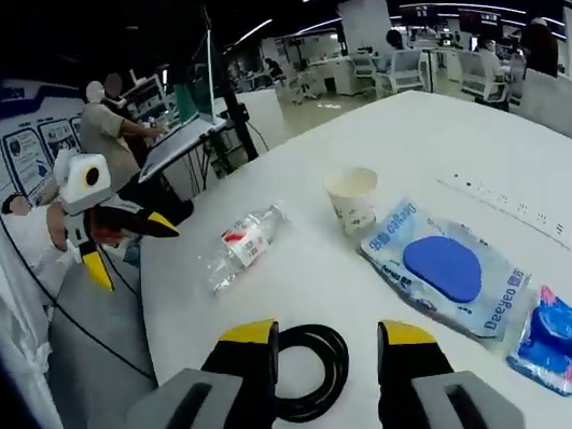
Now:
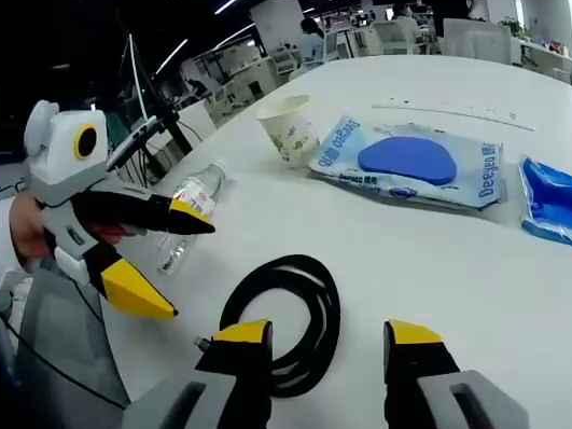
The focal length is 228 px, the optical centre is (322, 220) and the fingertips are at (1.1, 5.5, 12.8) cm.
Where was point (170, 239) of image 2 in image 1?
[223, 273]
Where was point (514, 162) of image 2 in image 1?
[534, 288]
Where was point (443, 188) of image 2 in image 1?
[459, 308]
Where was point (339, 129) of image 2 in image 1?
[397, 213]
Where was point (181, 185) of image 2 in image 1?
[242, 223]
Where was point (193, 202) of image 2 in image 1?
[251, 244]
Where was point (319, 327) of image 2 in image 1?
[328, 386]
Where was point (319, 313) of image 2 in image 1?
[331, 375]
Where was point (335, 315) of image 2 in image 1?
[342, 380]
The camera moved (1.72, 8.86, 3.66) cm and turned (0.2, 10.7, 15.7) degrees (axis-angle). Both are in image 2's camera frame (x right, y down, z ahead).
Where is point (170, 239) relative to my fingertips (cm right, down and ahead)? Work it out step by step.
Match in image 1: (223, 273)
Lens distortion: large, but it mostly cancels out here
With the camera's turn undone = (223, 273) rotated by (-0.2, -10.7, -15.7) degrees = (189, 313)
Parallax in y = 313 - 239 = 74 px
Pixels from centre = 313 - 220 = 93 px
Depth = (focal length * move down - pixels from centre * move ahead) / parallax = (228 * 8.86 - 93 * 3.66) / 74 = (2020.08 - 340.38) / 74 = 1679.7 / 74 = 22.7 cm
Right of the camera: about -18.2 cm
Down from the camera: about 2.3 cm
From the fingertips = (right, down, depth) - fingertips = (-18.2, 2.3, 22.7) - (1.1, 5.5, 12.8) = (-19.3, -3.2, 9.9) cm
Would closing now pinch that exact spot? no
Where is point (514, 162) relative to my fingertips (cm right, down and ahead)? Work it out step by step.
Match in image 1: (534, 288)
Lens distortion: too large to triangulate
Depth: about 19.0 cm
Right of the camera: about 22.5 cm
Down from the camera: about -6.8 cm
From the fingertips = (right, down, depth) - fingertips = (22.5, -6.8, 19.0) - (1.1, 5.5, 12.8) = (21.4, -12.3, 6.2) cm
Would closing now pinch that exact spot? no
